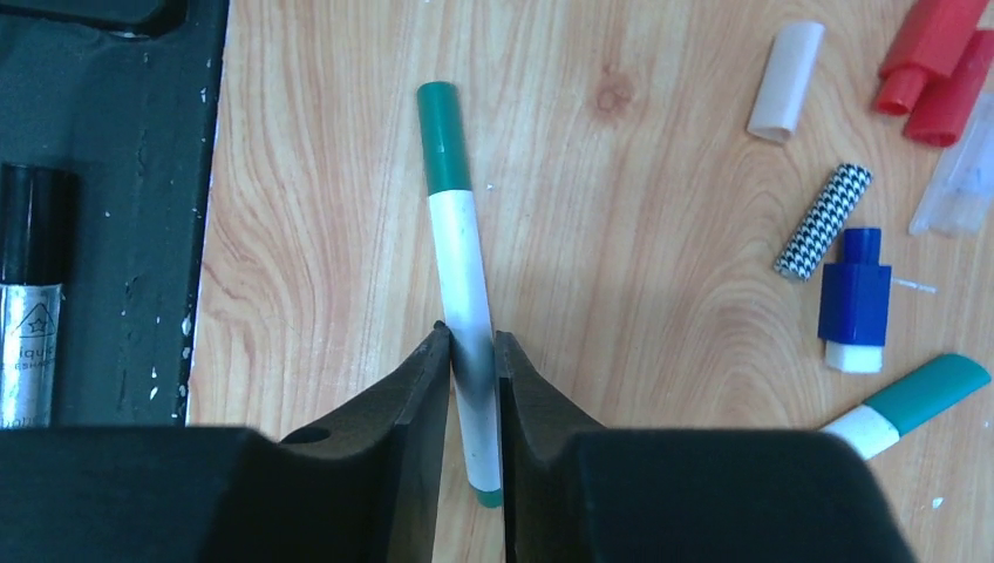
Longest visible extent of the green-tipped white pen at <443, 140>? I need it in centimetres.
13 cm.
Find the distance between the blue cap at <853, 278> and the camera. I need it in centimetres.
14 cm.
